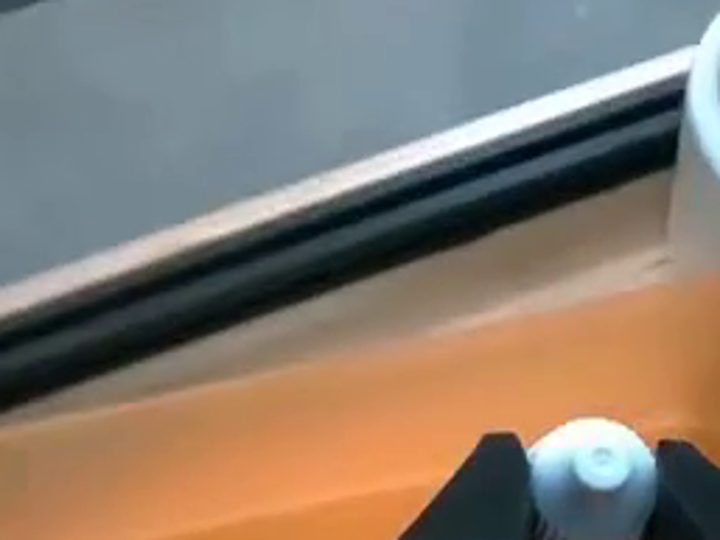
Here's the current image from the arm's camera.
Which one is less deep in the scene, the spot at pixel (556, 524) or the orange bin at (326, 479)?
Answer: Pretty sure it's the spot at pixel (556, 524).
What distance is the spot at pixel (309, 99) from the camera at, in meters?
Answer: 1.430 meters.
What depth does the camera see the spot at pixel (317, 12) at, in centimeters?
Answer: Estimated at 151.8 centimeters.
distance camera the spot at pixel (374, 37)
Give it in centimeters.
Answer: 146.6 centimeters, roughly.
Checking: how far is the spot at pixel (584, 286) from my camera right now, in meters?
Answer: Somewhere near 0.267 meters.
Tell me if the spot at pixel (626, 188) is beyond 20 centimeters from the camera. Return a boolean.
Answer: true
